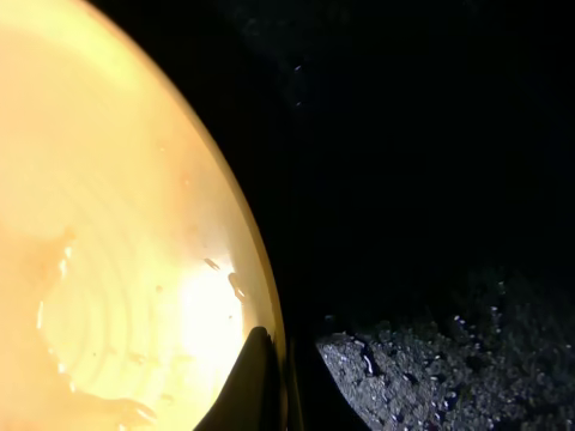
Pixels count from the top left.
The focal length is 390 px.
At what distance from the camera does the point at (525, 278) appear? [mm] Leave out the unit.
91
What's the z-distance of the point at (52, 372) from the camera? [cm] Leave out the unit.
11.5
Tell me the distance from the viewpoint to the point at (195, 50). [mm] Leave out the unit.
87
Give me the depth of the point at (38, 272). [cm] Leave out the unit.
10.8
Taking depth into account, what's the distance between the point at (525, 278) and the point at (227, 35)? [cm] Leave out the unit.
8.8
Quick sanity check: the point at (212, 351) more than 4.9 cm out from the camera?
Yes.
